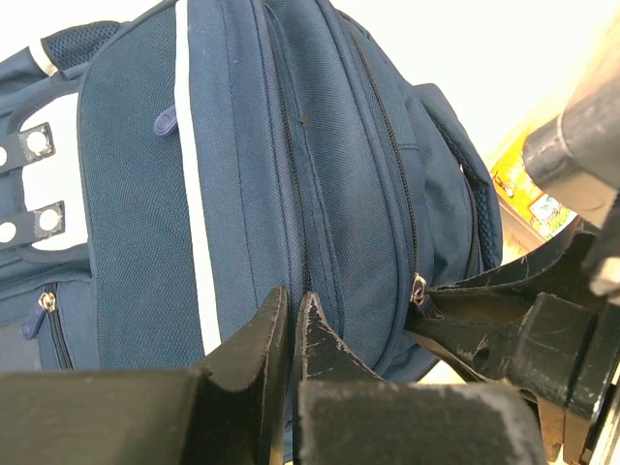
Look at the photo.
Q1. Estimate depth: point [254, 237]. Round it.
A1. Roughly 6 in.

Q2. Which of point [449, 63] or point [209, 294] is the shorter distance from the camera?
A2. Point [209, 294].

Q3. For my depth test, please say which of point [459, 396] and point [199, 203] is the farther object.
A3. Point [199, 203].

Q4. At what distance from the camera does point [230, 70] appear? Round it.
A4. Roughly 7 in.

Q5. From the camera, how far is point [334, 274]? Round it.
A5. Roughly 6 in.

